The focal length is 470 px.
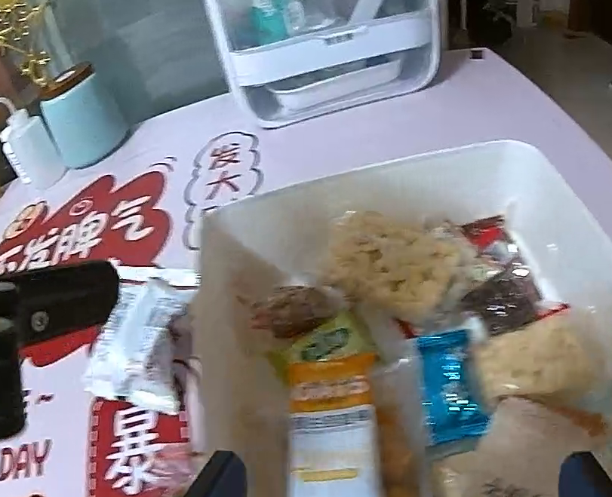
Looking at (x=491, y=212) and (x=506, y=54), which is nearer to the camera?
(x=491, y=212)

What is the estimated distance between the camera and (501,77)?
1.874 ft

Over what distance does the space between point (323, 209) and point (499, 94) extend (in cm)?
35.0

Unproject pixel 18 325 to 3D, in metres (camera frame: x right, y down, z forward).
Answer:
(-0.057, 0.012, 0.077)

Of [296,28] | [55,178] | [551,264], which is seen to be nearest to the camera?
[551,264]

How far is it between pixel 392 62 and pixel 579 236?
35.9cm

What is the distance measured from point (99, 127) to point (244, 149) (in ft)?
0.816

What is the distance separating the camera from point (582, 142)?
0.440 m

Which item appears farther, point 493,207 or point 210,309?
point 493,207

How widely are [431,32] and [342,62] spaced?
11.7 cm

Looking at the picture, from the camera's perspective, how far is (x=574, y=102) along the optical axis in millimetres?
1845

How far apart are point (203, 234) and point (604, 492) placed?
28.0cm

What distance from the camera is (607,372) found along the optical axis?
0.750 ft

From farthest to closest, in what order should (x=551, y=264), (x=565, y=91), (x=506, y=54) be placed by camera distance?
(x=506, y=54) > (x=565, y=91) > (x=551, y=264)

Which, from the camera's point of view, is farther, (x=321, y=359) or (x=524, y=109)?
(x=524, y=109)

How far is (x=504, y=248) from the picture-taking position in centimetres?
32.6

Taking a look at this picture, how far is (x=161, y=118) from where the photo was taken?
685 mm

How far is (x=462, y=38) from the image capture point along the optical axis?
2.214 m

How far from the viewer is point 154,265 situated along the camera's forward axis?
1.442 ft

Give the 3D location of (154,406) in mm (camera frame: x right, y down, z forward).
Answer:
(-117, 111, 318)

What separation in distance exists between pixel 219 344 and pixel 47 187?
21.43 inches

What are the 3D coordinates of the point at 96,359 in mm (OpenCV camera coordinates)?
(-161, 75, 315)

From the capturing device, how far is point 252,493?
0.217m
